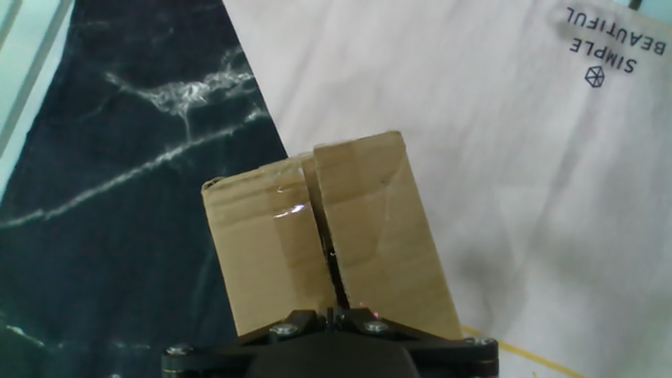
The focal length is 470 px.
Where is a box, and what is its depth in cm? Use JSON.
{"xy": [328, 203], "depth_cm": 21.7}
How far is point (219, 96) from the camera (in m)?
0.396
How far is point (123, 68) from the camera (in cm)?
40.0
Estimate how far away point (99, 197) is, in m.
0.398
